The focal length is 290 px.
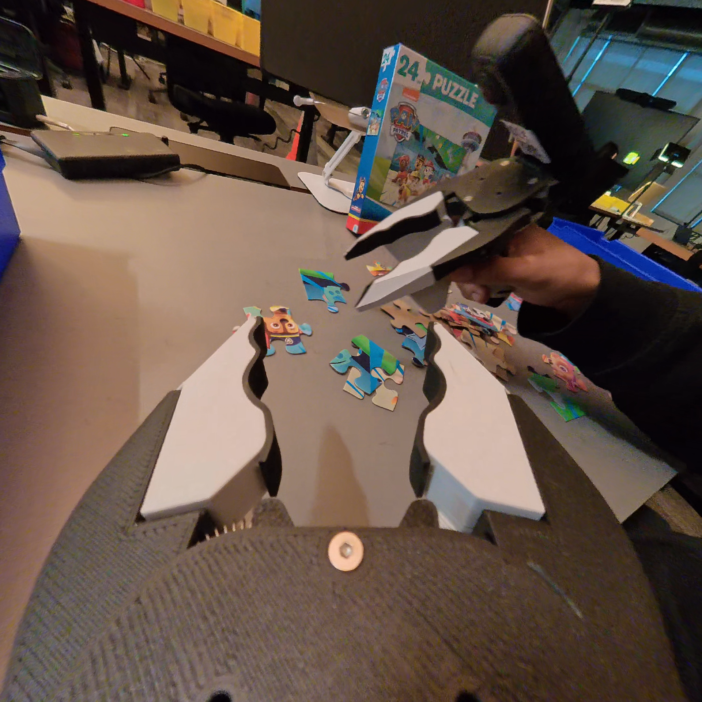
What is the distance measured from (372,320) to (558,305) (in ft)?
0.560

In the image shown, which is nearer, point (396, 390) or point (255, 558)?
point (255, 558)

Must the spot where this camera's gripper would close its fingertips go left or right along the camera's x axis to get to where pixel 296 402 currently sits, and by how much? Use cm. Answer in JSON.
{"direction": "left", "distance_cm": 4.0}

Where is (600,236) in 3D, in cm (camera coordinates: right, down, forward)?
(56.7, -25.9, 66.8)

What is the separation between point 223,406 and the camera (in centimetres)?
8.4

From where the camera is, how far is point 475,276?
0.781 feet

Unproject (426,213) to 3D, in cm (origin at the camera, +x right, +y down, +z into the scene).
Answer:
(6.4, -11.7, 25.0)

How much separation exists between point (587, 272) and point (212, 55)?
1.894 meters

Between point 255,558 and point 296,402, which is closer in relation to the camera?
point 255,558

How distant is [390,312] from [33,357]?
29.0 centimetres

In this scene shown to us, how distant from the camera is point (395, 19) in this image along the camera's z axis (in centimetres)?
38.0

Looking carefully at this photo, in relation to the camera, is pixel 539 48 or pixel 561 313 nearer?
pixel 539 48

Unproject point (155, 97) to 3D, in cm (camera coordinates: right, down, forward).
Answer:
(-191.5, -248.5, 288.7)

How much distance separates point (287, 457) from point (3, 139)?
443 mm

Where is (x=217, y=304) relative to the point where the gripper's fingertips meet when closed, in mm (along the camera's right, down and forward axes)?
(-117, -26, 106)

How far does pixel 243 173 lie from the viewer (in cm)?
48.9

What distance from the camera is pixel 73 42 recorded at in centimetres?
248.4

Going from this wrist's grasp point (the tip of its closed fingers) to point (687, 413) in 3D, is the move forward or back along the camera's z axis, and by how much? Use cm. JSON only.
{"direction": "forward", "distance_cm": 9.1}

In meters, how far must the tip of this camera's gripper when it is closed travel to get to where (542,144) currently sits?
0.171

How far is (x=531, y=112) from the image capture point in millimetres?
172

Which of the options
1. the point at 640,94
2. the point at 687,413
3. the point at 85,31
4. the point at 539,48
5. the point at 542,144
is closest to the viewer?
the point at 539,48

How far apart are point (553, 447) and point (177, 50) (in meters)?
1.990

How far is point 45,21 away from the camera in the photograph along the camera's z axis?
215.3 centimetres

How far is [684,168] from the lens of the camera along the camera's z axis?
4.974 meters

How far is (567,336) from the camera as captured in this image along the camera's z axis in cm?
26.2

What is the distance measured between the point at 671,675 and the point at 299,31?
52.5 centimetres

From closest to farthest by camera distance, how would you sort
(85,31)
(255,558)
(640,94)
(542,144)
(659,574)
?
(255,558)
(542,144)
(659,574)
(85,31)
(640,94)
